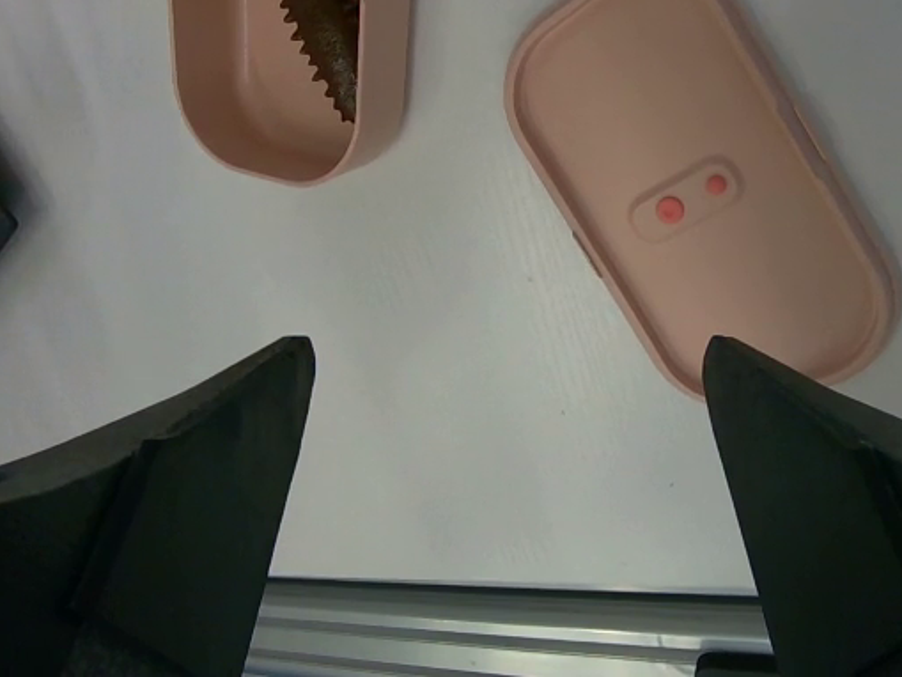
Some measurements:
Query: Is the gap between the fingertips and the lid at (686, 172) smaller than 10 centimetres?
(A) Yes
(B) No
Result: B
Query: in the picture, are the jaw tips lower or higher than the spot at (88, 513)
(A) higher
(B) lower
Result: A
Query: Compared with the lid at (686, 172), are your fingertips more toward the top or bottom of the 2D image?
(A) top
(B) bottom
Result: B
